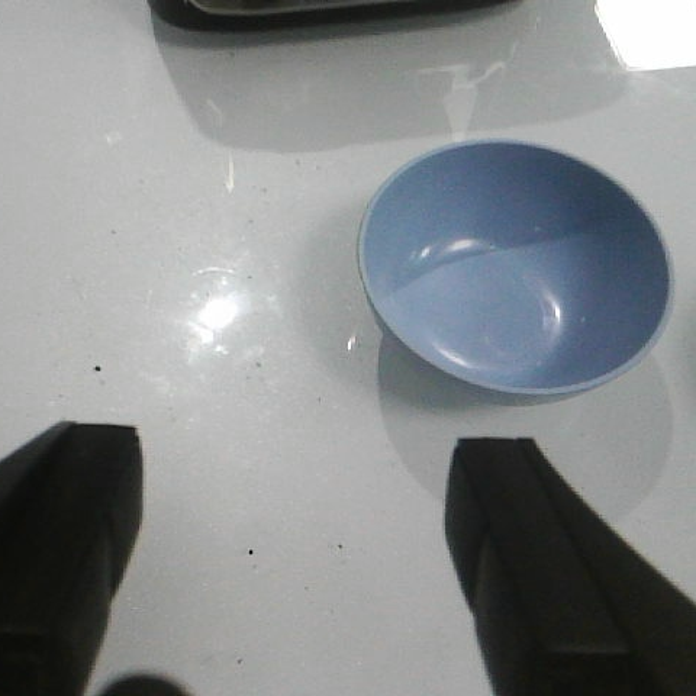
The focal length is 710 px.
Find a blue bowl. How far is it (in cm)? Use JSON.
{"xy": [518, 267], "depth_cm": 36.6}
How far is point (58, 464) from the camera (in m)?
0.100
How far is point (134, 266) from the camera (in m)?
0.377
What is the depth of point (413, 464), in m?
0.321
